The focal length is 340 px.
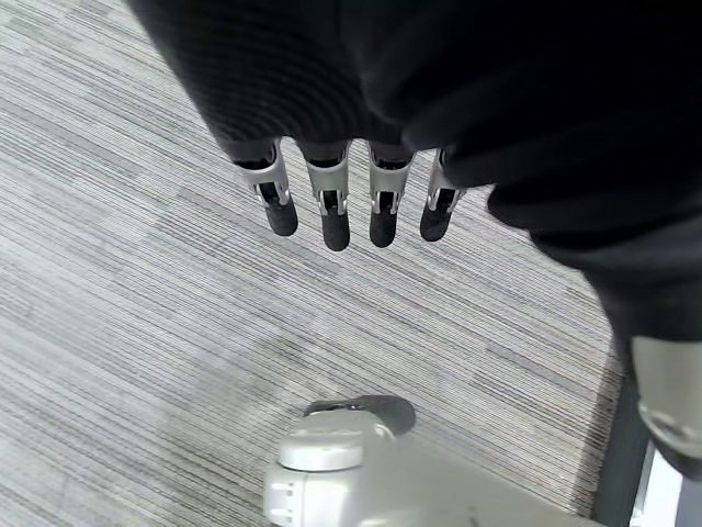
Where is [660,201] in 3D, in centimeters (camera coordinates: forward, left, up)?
(5.6, -5.0, 1.3)

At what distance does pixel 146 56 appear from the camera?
621 mm

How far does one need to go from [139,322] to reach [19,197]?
0.292 m

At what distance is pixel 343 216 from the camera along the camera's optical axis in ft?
0.548

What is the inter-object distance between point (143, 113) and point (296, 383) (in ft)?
1.740

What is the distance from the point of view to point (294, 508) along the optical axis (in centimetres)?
23.5

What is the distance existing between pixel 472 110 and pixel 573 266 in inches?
1.58

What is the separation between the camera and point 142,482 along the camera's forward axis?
0.467m

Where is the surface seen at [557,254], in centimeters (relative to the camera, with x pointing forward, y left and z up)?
(7.6, -4.4, 0.6)

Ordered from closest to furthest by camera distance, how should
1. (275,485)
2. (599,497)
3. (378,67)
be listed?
(378,67), (275,485), (599,497)

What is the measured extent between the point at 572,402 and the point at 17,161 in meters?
0.982

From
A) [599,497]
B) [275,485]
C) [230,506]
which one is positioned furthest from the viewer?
[599,497]

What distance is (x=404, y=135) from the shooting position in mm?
76

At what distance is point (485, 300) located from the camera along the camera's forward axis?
0.577 meters

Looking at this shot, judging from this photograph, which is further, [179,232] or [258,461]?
[179,232]

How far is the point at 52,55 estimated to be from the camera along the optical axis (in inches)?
23.98

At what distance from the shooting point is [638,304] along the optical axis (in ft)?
0.232

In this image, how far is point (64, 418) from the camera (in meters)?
0.475

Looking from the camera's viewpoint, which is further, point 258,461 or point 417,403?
point 417,403

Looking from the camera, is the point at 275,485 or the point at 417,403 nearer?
the point at 275,485

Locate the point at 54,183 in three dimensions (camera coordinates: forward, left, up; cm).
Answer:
(55.4, 49.1, 16.0)

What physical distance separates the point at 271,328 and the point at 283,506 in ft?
1.042

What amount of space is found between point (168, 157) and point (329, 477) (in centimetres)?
57.1
